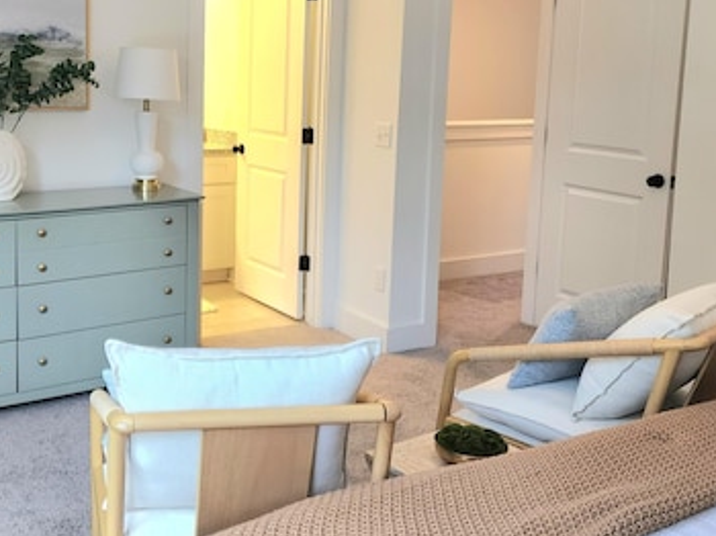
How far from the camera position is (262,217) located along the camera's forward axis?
4787mm

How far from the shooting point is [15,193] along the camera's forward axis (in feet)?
10.6

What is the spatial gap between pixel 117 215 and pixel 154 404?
187cm

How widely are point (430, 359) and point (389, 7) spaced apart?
1.70 meters

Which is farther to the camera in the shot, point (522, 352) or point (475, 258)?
point (475, 258)

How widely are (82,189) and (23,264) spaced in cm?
59

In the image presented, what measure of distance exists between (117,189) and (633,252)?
8.12 feet

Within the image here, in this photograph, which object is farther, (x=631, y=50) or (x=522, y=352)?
(x=631, y=50)

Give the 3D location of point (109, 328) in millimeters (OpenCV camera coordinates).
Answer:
(-1021, 250, 3389)

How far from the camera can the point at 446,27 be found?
13.1 feet

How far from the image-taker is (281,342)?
430cm

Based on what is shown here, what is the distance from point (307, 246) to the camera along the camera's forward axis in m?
4.50

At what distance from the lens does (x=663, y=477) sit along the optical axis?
166 cm

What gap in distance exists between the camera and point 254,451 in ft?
5.39

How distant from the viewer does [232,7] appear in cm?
489

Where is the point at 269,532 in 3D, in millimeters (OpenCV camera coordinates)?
(-145, 416, 1370)

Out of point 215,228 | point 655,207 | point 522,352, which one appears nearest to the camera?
point 522,352

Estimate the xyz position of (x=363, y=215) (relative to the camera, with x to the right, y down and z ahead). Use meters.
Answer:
(0.02, -0.27, 4.28)

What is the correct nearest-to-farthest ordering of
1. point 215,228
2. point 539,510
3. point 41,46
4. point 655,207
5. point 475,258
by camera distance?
point 539,510
point 41,46
point 655,207
point 215,228
point 475,258

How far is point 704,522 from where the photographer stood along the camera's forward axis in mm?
1585

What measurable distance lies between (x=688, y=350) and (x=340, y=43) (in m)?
2.60

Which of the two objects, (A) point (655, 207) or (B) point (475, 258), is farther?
(B) point (475, 258)

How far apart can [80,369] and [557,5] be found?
2993 millimetres
